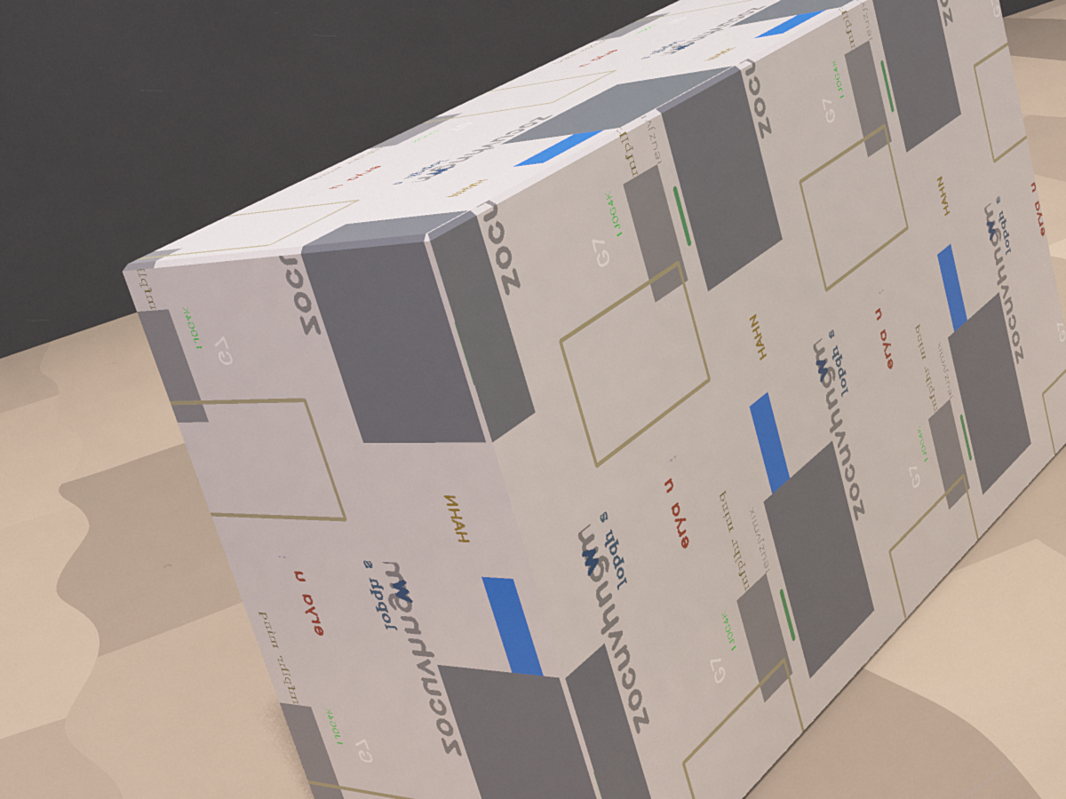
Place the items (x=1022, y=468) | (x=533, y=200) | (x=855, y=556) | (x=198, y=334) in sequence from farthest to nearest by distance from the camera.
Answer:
(x=1022, y=468) > (x=855, y=556) > (x=198, y=334) > (x=533, y=200)

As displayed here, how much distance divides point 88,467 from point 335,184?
0.300 meters

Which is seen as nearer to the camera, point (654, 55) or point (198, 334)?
point (198, 334)

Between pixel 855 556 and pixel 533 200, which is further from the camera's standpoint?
pixel 855 556

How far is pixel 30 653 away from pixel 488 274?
23.1 centimetres

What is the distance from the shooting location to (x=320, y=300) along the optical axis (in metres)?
0.249

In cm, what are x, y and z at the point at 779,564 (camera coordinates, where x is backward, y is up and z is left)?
(-29.2, -2.6, -3.9)

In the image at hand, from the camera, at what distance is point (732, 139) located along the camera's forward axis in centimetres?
28.4

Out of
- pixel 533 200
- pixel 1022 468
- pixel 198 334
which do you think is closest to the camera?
pixel 533 200

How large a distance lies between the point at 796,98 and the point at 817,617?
8.5cm

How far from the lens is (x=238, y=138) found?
756 millimetres

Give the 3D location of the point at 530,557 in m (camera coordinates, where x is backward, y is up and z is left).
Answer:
(-0.246, -0.021, 0.000)

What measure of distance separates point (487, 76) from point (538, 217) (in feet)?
1.778

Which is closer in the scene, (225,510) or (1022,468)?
(225,510)

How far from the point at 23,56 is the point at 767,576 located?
20.61 inches

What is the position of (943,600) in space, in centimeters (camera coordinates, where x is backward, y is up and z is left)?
(-32.7, -3.6, -7.3)

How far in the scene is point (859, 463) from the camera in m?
0.312

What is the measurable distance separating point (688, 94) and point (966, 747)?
0.108m

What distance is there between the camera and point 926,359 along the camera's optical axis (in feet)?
1.083

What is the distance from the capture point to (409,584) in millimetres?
263

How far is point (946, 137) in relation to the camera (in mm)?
337

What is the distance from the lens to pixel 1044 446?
0.366 metres

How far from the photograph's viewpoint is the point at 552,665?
252 millimetres
